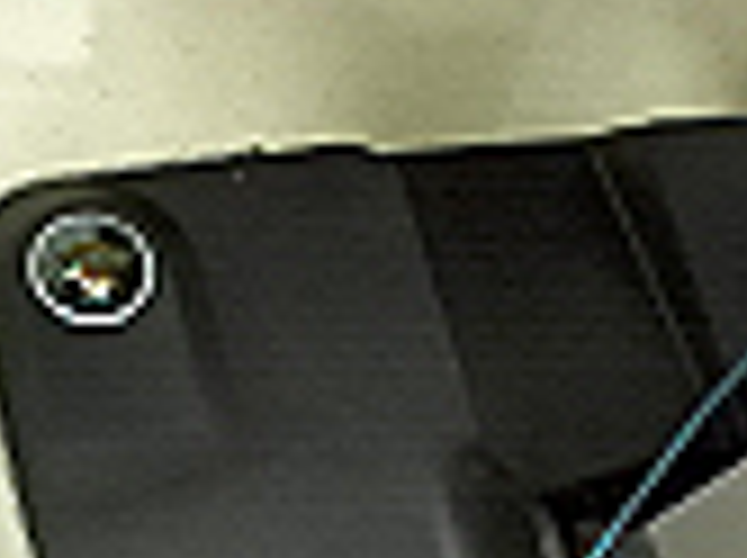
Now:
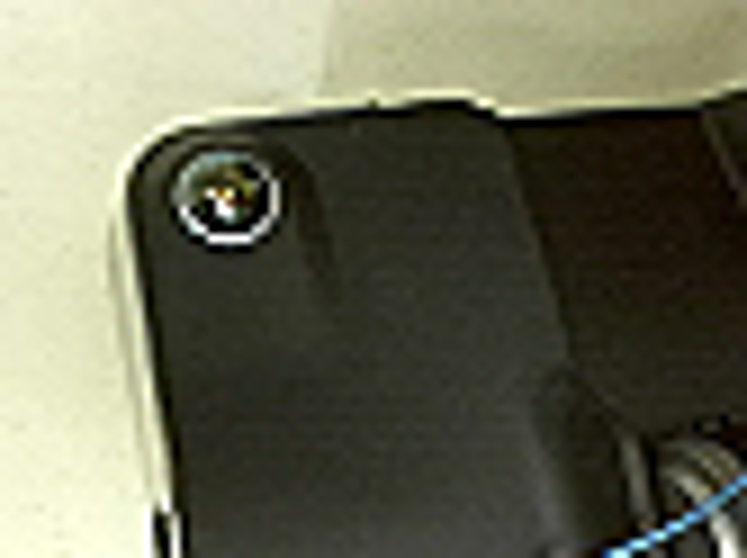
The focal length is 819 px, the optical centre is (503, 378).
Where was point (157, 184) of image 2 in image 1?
[9, 255]
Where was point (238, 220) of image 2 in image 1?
[107, 298]
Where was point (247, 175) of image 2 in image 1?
[116, 244]
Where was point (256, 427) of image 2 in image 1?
[139, 536]
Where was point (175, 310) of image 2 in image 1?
[33, 406]
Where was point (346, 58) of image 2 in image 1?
[197, 53]
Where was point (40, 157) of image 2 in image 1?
out of view
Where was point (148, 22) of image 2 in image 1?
out of view
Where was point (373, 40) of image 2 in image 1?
[227, 34]
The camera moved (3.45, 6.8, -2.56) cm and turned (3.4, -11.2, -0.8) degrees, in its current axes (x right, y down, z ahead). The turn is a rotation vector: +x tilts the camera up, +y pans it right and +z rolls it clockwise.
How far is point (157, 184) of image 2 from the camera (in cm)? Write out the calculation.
Same point in image 1: (9, 255)
Lens distortion: small
With the camera's turn undone = (9, 255) rotated by (-3.4, 11.2, 0.8) degrees = (210, 308)
Shift in y = 308 - 184 = 124 px
Pixels from centre = 308 - 378 = -70 px
Depth = (focal length * move down - pixels from centre * move ahead) / shift = (819 * 6.8 - (-70) * (-2.56)) / 124 = (5569.2 - 179.2) / 124 = 5390 / 124 = 43.5 cm
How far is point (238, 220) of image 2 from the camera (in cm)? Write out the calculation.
Same point in image 1: (107, 298)
Lens distortion: small
With the camera's turn undone = (107, 298) rotated by (-3.4, 11.2, 0.8) degrees = (291, 347)
Shift in y = 347 - 220 = 127 px
Pixels from centre = 347 - 378 = -31 px
Depth = (focal length * move down - pixels from centre * move ahead) / shift = (819 * 6.8 - (-31) * (-2.56)) / 127 = (5569.2 - 79.36) / 127 = 5489.84 / 127 = 43.2 cm
